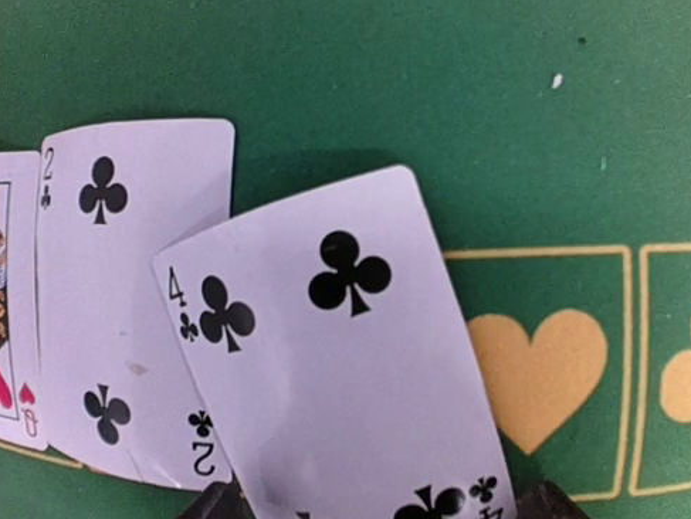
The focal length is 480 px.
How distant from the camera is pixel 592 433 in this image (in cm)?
8.7

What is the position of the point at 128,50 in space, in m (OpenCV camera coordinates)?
(-0.055, -0.052, 0.106)

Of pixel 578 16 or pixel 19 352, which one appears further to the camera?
pixel 19 352

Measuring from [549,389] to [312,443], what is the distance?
0.048 meters

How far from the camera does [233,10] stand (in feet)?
0.329

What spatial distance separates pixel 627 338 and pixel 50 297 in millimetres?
136

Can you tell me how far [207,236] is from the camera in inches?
3.65

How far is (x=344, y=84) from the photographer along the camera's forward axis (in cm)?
9.6

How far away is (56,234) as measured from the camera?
108 millimetres

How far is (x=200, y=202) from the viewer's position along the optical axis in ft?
0.327

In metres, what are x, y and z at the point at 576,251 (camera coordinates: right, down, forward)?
(0.045, -0.002, 0.087)

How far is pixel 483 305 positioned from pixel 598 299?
0.077 ft

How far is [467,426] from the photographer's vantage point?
8.7cm

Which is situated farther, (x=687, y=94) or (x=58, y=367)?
(x=58, y=367)

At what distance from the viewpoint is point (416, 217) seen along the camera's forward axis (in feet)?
0.282

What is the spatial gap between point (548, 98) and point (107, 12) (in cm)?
11.2

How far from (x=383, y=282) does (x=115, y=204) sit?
63 millimetres

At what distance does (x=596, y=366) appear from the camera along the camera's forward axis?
0.086 metres

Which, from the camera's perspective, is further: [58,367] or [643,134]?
[58,367]

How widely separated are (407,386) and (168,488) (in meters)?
0.069

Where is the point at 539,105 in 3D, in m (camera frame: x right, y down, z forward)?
(0.038, -0.031, 0.088)
